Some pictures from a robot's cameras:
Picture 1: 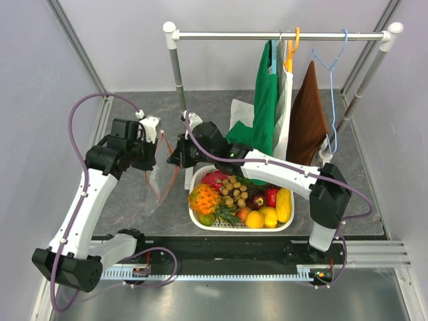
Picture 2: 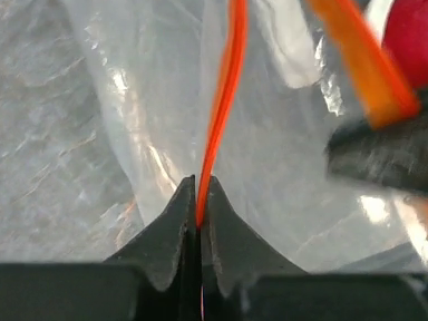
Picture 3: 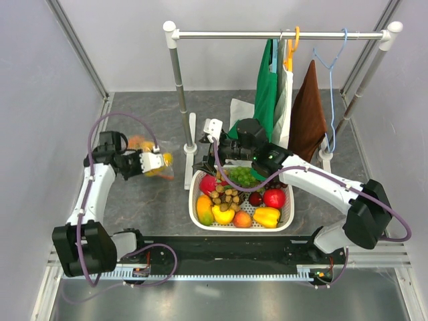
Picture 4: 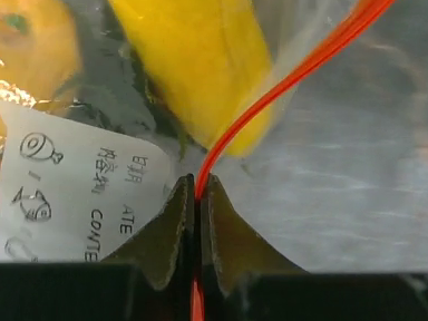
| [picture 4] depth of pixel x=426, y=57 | 0.206 m |
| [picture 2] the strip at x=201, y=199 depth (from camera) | 0.124 m |
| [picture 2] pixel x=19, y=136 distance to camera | 0.345 m |
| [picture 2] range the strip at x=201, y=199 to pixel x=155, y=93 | 0.232 m |
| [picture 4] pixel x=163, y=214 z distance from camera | 0.109 m |
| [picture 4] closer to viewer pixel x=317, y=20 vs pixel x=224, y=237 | Pixel x=224, y=237 |
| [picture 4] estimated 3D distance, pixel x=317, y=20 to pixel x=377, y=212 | 0.112 m |
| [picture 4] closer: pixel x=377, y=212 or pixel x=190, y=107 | Pixel x=190, y=107 |
